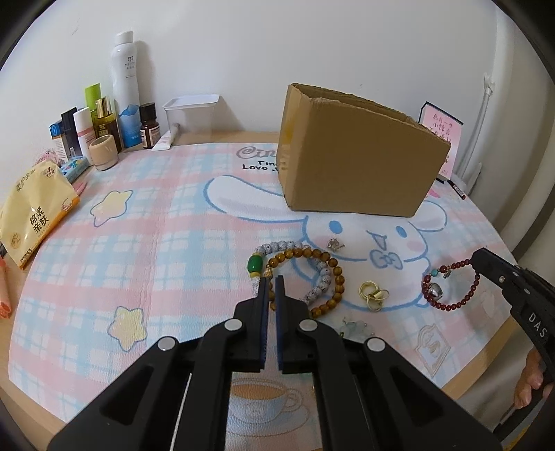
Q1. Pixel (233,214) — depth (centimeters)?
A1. roughly 20.9cm

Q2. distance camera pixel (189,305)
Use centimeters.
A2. roughly 13.9cm

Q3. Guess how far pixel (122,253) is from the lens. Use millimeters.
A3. roughly 159mm

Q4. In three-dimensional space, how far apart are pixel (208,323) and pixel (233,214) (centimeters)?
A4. roughly 11.2cm

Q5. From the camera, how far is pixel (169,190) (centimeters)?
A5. roughly 22.6cm

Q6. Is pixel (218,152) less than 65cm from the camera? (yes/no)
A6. yes

